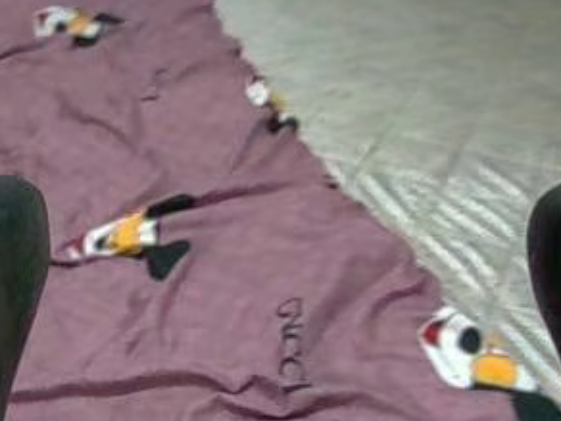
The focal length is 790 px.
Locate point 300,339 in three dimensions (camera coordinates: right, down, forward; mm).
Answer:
(14, 96, 591)

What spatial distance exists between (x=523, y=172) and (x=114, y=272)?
49.0 cm

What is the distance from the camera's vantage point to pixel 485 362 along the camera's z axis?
0.611 meters

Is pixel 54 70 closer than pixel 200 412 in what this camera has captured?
No

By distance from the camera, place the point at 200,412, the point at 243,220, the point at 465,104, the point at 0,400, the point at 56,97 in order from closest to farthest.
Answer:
the point at 0,400 → the point at 200,412 → the point at 243,220 → the point at 56,97 → the point at 465,104

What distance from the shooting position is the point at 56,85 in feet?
2.952

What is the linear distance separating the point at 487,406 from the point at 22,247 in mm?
529

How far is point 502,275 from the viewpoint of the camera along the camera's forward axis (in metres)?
0.737

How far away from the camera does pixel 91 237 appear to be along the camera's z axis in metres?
0.692

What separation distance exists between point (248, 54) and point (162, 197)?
42.1 cm

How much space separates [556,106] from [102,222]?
652 millimetres

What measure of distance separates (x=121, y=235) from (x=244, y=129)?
0.736 feet

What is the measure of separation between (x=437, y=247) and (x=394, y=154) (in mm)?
173

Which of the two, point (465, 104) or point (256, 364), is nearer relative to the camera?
point (256, 364)

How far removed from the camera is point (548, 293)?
102mm

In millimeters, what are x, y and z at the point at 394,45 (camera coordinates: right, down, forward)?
(171, -252, 1187)

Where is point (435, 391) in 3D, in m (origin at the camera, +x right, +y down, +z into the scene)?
(0.111, 0.131, 0.582)

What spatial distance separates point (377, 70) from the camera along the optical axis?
3.616 ft

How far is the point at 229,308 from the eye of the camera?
2.041 feet

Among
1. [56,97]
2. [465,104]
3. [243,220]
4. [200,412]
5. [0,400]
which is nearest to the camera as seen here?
[0,400]

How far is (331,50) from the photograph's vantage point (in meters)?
1.141

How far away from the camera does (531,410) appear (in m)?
0.578

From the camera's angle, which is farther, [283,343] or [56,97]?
[56,97]
